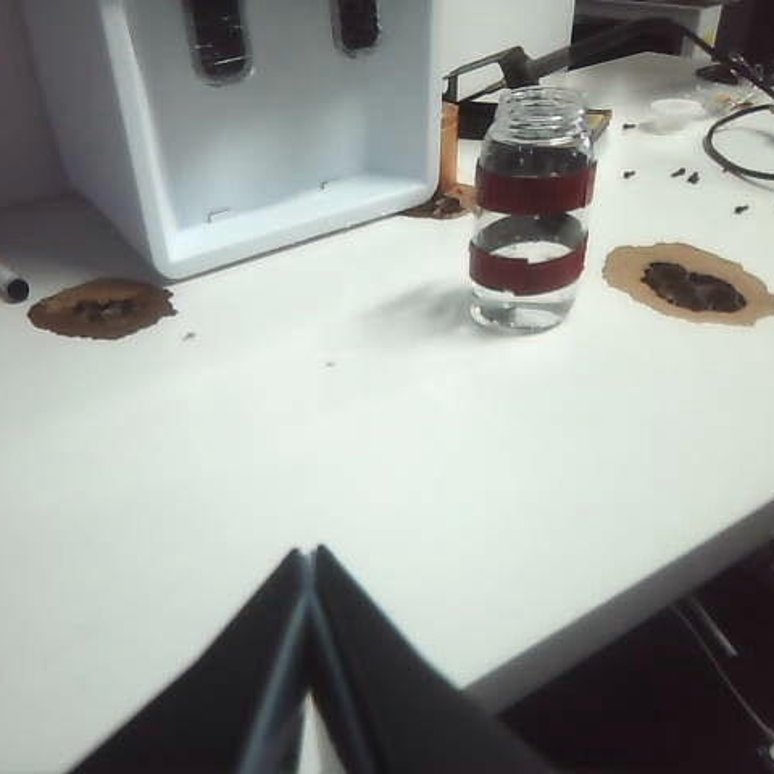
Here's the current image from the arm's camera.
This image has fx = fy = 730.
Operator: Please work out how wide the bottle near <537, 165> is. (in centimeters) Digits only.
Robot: 5.8
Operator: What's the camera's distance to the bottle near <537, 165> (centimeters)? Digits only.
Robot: 38.2
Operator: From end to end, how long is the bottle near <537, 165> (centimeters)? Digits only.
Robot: 13.3
